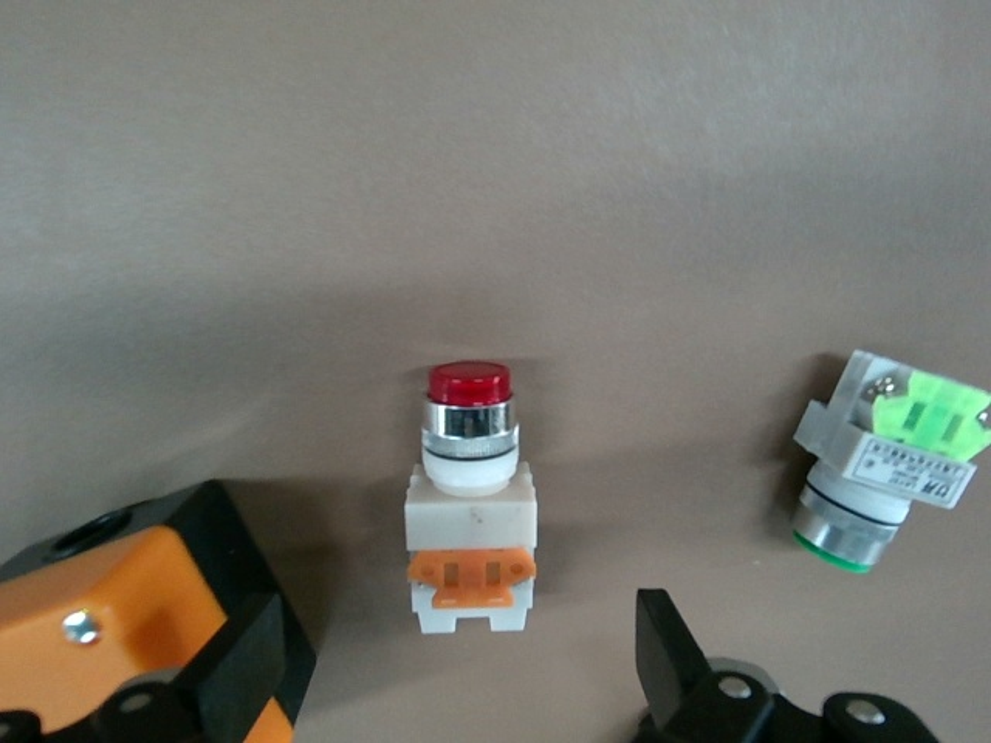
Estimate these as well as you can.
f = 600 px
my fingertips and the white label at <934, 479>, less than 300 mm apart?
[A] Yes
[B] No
A

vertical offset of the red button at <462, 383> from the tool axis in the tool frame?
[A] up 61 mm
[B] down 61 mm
A

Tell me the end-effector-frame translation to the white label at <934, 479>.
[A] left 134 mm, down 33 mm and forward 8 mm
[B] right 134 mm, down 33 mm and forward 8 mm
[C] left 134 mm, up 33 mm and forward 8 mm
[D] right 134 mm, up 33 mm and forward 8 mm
D

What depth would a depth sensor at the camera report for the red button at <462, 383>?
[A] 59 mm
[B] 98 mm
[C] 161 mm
C

